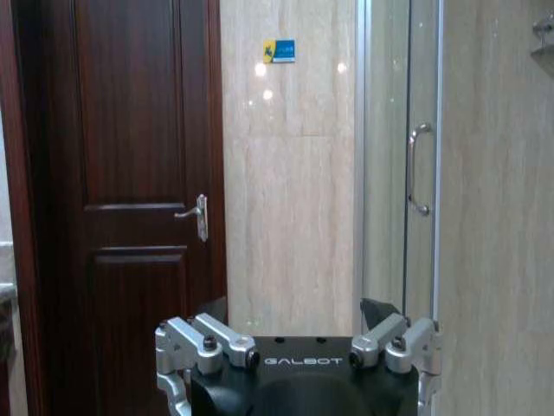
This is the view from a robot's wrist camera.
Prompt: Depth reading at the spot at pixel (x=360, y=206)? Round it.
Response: It's roughly 104 centimeters from the lens.

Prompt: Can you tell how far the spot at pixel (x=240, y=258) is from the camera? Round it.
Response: 109 centimeters or so.

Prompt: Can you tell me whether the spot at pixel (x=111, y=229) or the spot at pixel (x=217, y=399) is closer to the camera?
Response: That would be the spot at pixel (x=217, y=399).

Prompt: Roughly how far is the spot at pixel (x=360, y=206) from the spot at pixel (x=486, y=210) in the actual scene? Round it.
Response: Just about 51 centimeters.

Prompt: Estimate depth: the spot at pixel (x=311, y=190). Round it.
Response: I'd estimate 108 centimeters.

